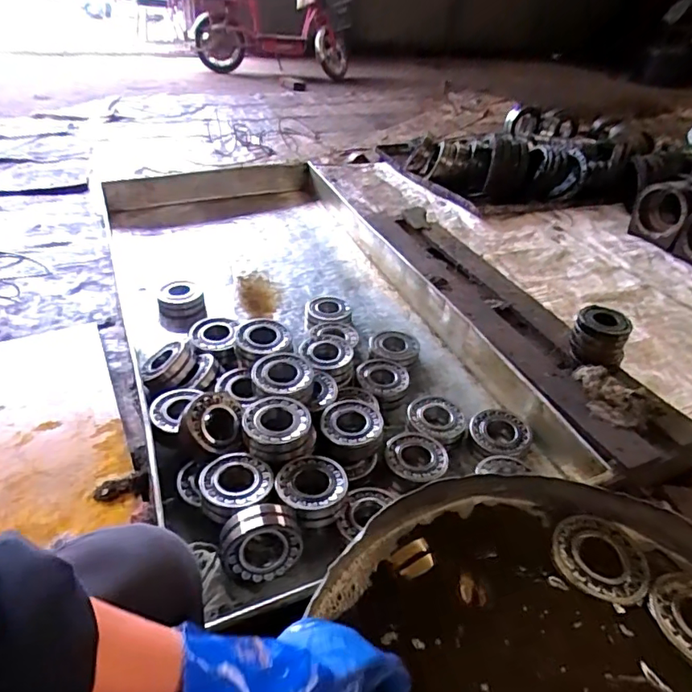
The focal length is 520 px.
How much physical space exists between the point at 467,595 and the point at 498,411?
42.8cm

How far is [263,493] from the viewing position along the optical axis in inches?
29.35

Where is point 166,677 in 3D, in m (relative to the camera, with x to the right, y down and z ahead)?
(-0.105, 0.195, 0.304)

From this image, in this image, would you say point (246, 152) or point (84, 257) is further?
point (246, 152)

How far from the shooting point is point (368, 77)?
260.2cm

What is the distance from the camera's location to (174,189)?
1.420 m

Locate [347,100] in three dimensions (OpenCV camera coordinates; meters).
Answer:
(0.005, -1.090, 2.295)

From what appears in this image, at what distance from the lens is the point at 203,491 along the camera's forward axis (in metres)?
0.742

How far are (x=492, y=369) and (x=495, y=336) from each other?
6.95 inches

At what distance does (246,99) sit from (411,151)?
91.2 centimetres

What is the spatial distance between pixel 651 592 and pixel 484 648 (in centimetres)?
20.6

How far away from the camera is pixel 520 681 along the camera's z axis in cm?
49.0

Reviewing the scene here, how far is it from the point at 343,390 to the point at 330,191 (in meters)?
0.754

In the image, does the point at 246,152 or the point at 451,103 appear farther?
the point at 451,103

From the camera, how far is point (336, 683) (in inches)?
14.32

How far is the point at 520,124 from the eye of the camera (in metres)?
2.033

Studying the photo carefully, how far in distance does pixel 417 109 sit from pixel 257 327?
184.3 centimetres

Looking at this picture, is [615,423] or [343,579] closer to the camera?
[343,579]

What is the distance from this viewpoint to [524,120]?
79.98 inches

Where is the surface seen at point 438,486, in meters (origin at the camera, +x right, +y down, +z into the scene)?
(0.107, 0.162, 0.597)

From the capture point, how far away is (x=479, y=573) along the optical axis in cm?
57.2

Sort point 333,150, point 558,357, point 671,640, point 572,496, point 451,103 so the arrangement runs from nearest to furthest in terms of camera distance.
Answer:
1. point 671,640
2. point 572,496
3. point 558,357
4. point 333,150
5. point 451,103

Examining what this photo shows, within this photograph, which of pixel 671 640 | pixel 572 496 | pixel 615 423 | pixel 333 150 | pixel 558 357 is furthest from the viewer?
pixel 333 150
